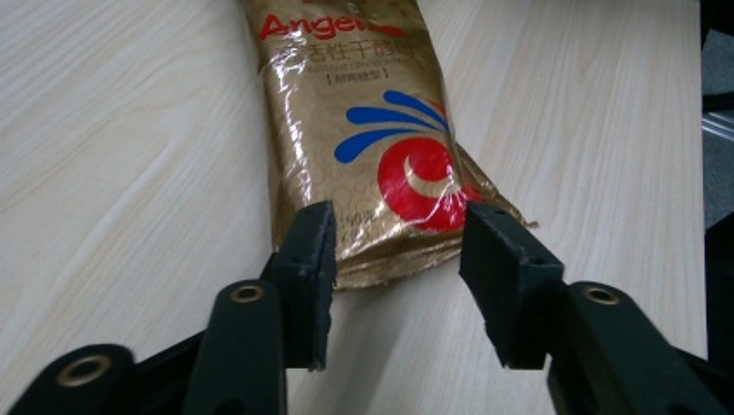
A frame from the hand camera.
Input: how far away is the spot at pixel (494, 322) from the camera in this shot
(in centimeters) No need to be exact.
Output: Somewhere near 8 cm.
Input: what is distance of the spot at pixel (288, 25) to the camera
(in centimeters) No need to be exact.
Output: About 15 cm.
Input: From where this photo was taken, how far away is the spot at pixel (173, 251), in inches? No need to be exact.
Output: Looks like 5 in.
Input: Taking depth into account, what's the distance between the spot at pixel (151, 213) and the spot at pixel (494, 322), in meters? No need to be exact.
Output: I get 0.13 m.
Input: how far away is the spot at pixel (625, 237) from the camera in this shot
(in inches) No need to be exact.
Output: That's 6 in.
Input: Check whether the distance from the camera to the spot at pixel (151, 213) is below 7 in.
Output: Yes
